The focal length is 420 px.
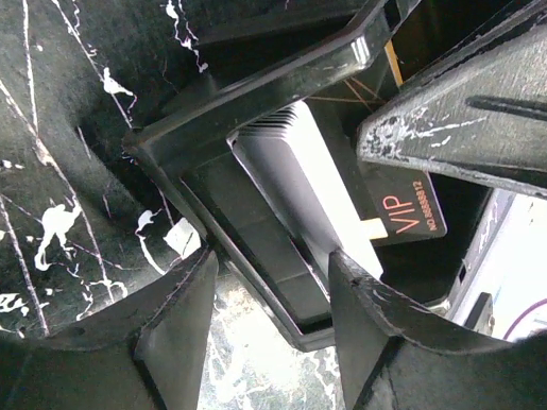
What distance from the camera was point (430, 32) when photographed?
8.89 inches

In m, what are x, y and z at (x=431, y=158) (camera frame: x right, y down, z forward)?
(0.050, -0.015, 0.131)

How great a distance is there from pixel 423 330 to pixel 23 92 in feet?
0.39

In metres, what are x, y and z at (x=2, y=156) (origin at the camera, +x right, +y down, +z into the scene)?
(-0.075, -0.013, 0.114)

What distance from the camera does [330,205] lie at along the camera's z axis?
133mm

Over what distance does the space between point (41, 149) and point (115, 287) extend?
2.05 inches

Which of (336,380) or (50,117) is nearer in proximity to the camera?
(50,117)

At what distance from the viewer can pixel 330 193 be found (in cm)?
13.2

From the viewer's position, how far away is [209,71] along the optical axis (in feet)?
0.49

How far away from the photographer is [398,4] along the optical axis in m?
0.11

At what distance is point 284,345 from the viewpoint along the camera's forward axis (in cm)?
21.8

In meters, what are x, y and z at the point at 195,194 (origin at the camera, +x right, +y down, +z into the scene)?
(-0.024, -0.003, 0.127)

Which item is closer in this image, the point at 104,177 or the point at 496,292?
the point at 104,177

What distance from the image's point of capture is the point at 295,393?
0.761 feet

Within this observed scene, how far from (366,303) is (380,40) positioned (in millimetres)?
66

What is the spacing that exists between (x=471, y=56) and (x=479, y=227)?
0.08m

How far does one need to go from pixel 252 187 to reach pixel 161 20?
0.225 ft

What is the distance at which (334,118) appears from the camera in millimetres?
133

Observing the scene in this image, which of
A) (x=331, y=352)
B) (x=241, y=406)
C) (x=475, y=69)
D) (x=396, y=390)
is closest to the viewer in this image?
(x=396, y=390)

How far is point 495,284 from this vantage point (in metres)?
0.51

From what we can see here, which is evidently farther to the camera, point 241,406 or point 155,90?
point 241,406

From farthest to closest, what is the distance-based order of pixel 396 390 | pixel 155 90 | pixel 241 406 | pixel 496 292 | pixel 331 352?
pixel 496 292 > pixel 331 352 > pixel 241 406 > pixel 155 90 > pixel 396 390

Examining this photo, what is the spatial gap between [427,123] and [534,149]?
0.03m
